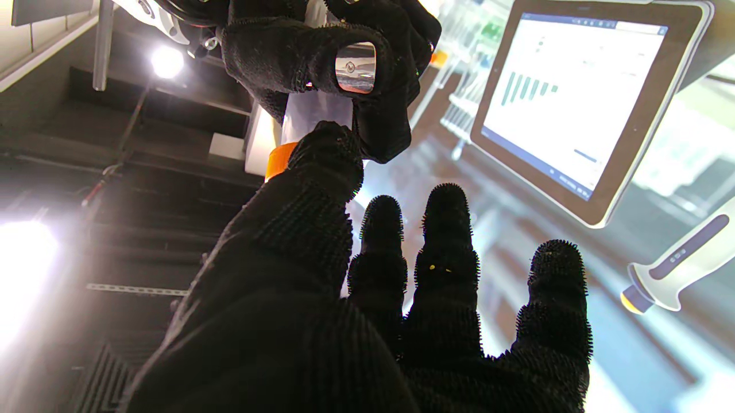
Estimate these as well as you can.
- deeper of the spot at pixel [487, 271] and the spot at pixel [587, 158]: The spot at pixel [487, 271].
- the spot at pixel [57, 104] distance to camera: 3.634m.
- real distance the spot at pixel [587, 158] to the spot at pixel [529, 36]: 0.349m.
- the spot at pixel [61, 102] camera depth: 3.702m.
- the spot at pixel [714, 58] observed depth: 0.465m.
